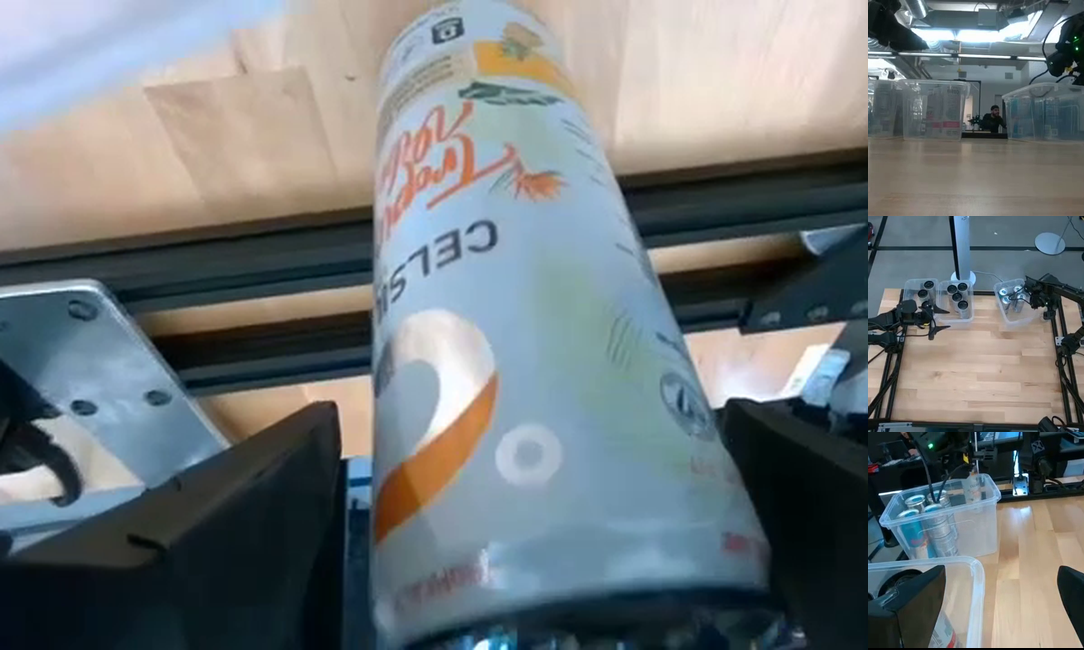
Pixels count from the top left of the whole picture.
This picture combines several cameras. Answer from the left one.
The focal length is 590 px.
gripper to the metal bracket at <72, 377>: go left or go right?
Left
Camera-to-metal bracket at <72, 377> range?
22.0 centimetres
